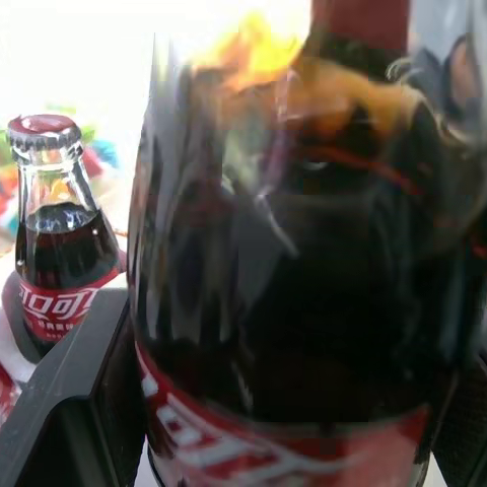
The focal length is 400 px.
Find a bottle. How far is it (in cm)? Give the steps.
Position in the image: (66, 244)
Endpoints: (17, 238), (109, 226)
Size in the image = √((109 − 17)² + (238 − 226)²) = 93 px
Actual size ≈ 4.4 cm
Distance from the camera = focal length × actual size / size in the image = 400 × 4.4 / 93 = 18.9 cm
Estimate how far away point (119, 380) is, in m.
0.064
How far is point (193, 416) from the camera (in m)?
0.058
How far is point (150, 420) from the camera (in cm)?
6.6
